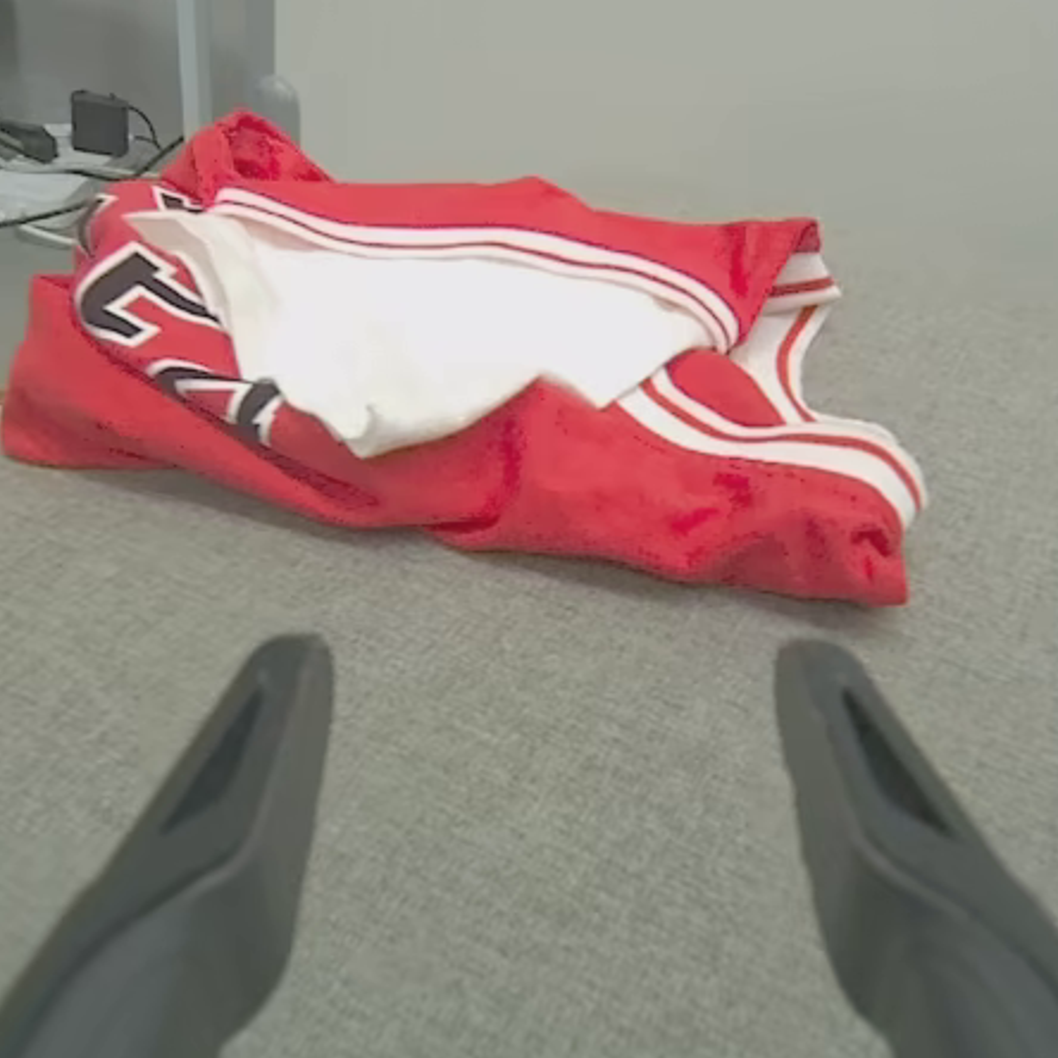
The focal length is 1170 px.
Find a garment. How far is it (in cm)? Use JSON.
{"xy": [484, 368], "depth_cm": 27.0}
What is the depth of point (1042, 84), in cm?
70.2
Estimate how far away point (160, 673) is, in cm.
22.7
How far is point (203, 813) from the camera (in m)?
0.082
